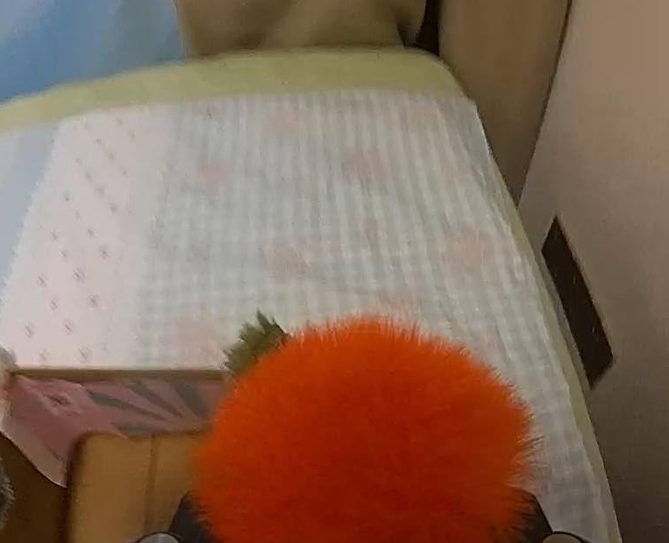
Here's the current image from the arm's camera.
Prompt: Please report the distance between the lens and point column 234, row 509. A rough figure will do.
Response: 3 inches

Prompt: Please report the distance between the lens and point column 79, row 185. A rough figure will do.
Response: 23 inches

Prompt: Please report the distance between the lens and point column 592, row 445. A rough figure will do.
Response: 15 inches

Prompt: Please report the distance between the lens and point column 440, row 93. A rough figure will do.
Response: 26 inches

Prompt: Please report the distance between the lens and point column 263, row 517. A rough figure will do.
Response: 3 inches

